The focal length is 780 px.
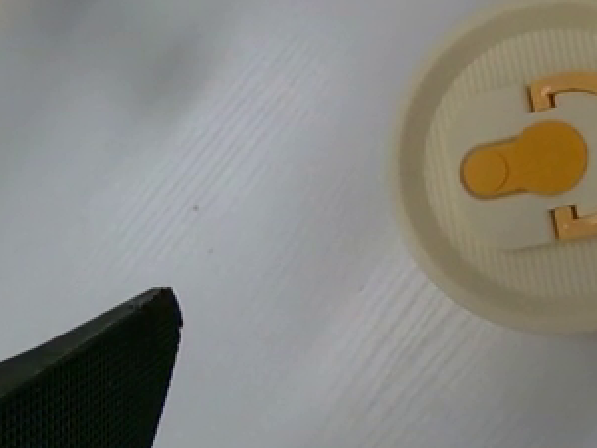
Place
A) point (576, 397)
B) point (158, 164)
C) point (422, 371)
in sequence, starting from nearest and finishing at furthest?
point (576, 397)
point (422, 371)
point (158, 164)

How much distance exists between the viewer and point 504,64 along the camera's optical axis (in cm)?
25.9

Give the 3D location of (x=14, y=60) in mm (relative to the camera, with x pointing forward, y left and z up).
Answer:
(419, 142, 83)

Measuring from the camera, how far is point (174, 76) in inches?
15.05

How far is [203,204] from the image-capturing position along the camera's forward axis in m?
0.370

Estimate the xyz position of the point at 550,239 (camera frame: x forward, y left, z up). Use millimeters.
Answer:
(246, -82, -5)

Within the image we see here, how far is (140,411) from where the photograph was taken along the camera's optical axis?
0.137 metres

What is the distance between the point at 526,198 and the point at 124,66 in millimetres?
224

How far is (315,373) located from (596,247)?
0.473 ft

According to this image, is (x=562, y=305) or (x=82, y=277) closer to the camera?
(x=562, y=305)

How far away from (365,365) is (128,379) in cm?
21.2

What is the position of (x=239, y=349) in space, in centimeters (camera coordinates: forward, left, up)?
(35.7, 2.5, -5.5)

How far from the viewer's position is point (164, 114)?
15.06 inches

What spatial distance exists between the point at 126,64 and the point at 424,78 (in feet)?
0.594

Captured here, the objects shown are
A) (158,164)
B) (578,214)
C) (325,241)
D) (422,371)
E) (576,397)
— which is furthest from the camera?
(158,164)

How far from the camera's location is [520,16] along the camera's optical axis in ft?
0.836

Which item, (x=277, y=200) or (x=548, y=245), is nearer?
(x=548, y=245)

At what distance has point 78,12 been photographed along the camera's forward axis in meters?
0.407

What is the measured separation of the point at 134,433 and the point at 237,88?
0.831ft

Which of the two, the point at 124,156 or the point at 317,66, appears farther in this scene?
the point at 124,156

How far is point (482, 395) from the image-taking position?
1.026ft

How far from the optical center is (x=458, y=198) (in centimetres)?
26.0

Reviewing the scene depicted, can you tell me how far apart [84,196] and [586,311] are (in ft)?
0.822
